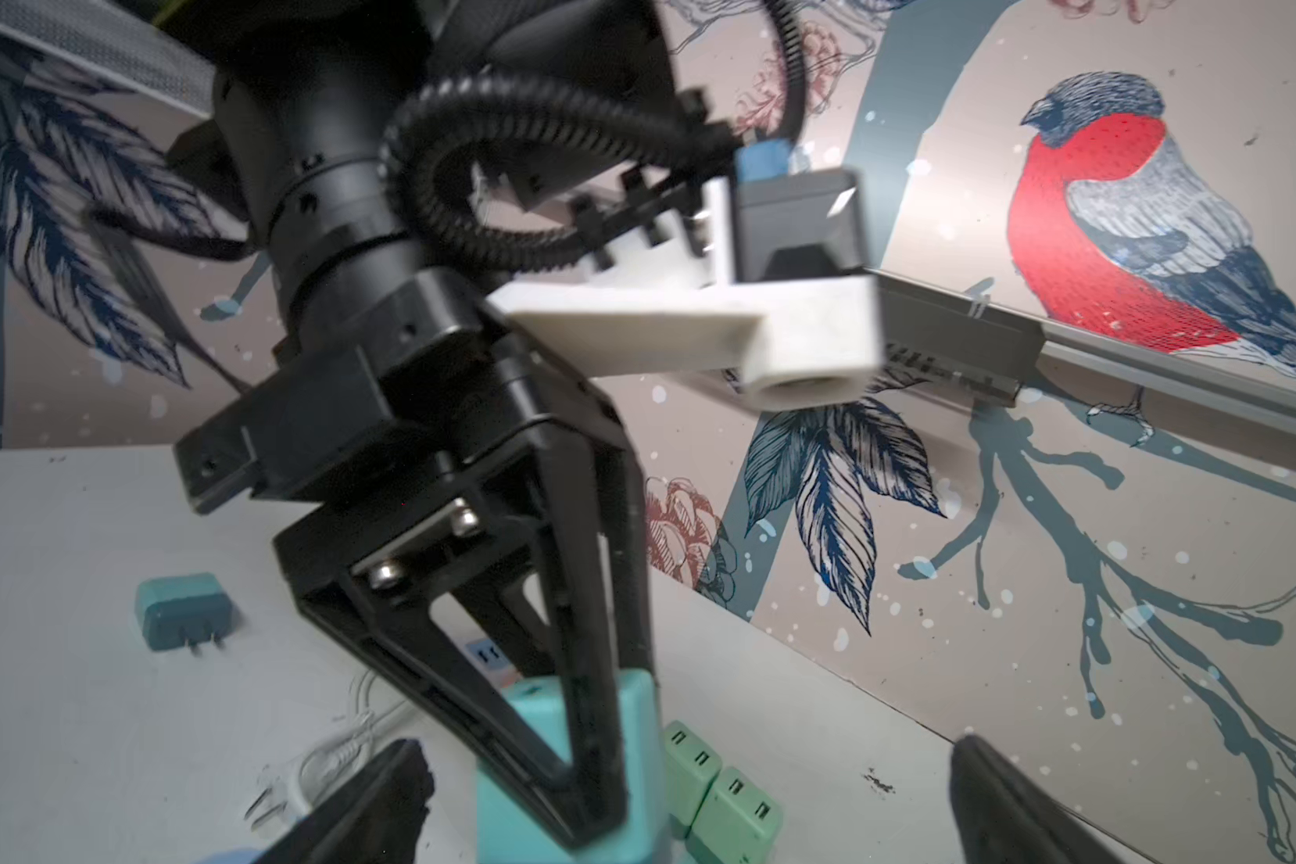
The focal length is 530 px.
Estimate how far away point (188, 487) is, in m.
0.098
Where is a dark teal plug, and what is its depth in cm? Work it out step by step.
Pixel: (181, 604)
Opposite edges: (179, 576), (189, 645)
Size in pixels = √((189 - 179)² + (645 - 576)²) = 70 px
Real size ≈ 4.5 cm
Distance = focal length · real size / size in pixels = 530 · 4.5 / 70 = 34.1 cm
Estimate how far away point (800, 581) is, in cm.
68.7
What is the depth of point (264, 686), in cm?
34.7
